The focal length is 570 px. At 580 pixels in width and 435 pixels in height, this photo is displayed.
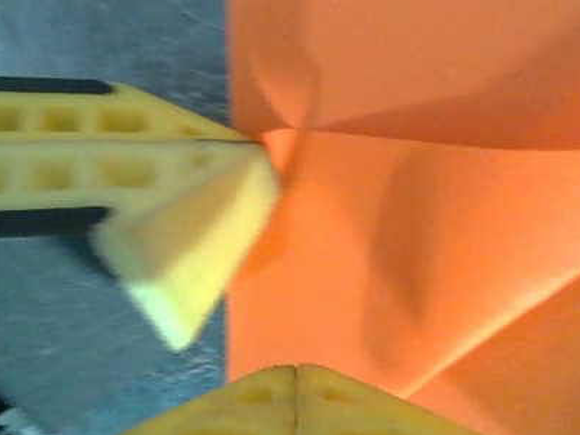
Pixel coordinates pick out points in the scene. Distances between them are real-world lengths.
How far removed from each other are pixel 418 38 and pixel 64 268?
0.224 feet

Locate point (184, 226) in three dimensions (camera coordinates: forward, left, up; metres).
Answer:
(0.098, 0.018, -0.002)

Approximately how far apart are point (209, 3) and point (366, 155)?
5.4 cm

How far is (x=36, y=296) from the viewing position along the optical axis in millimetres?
92

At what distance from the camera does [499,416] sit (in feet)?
0.311

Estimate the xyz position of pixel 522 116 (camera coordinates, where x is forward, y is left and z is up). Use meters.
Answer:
(0.083, -0.035, 0.015)

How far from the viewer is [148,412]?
0.579 ft

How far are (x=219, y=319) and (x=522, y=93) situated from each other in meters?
0.092

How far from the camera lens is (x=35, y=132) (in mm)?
107

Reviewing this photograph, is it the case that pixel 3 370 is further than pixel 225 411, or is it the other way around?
pixel 3 370

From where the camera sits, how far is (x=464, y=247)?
92 mm

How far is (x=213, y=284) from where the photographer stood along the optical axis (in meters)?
0.109

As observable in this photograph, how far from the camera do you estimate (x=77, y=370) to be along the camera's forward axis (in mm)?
106

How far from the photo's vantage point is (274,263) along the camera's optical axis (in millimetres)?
126

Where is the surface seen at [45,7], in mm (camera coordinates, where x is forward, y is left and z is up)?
(180, 79, 68)

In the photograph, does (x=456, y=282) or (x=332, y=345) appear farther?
(x=332, y=345)

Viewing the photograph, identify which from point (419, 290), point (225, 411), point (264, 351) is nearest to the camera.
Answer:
point (225, 411)

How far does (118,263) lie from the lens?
0.092 metres

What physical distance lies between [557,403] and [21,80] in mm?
118

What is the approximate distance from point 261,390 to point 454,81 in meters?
0.056

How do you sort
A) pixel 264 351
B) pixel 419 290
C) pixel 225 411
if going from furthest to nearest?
pixel 264 351 > pixel 419 290 > pixel 225 411

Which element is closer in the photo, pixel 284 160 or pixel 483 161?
pixel 483 161

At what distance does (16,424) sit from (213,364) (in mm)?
47
